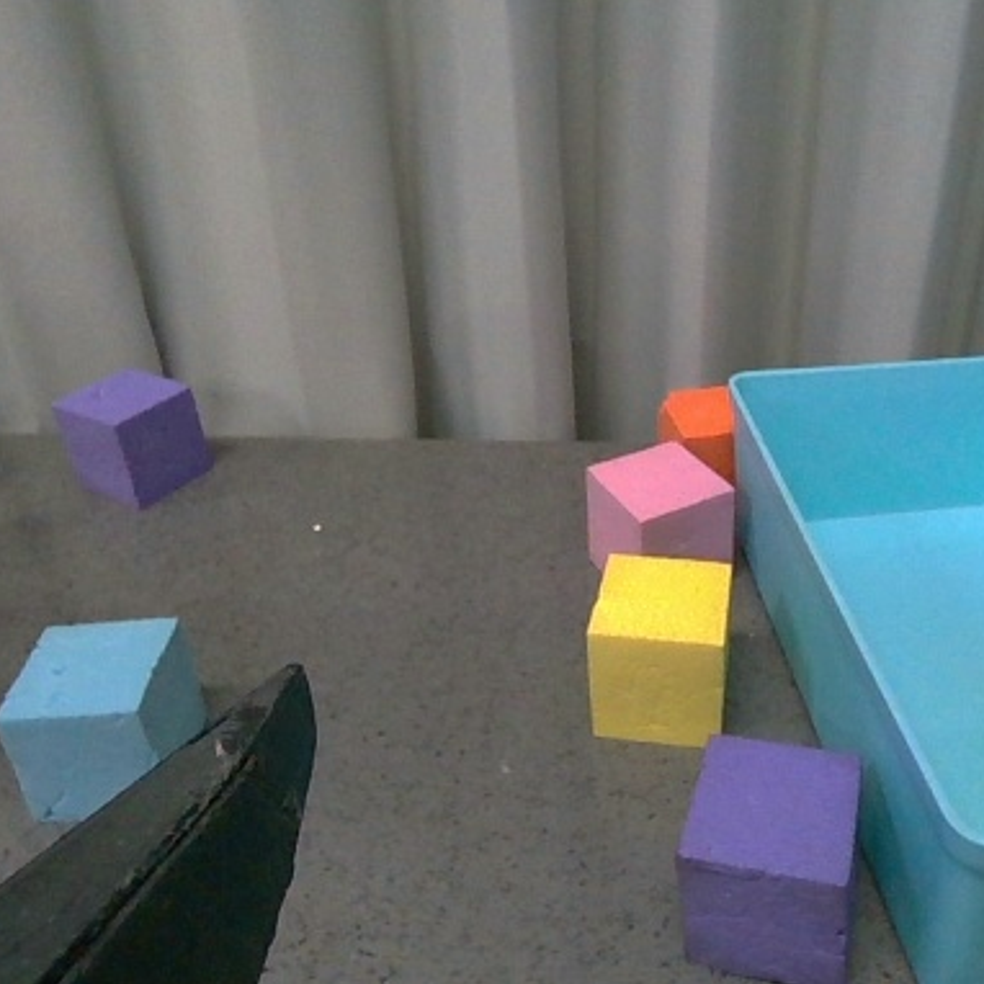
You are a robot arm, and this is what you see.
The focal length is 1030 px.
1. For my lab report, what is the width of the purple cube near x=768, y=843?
About 5.7 centimetres
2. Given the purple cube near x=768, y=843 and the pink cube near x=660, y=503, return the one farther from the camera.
The pink cube
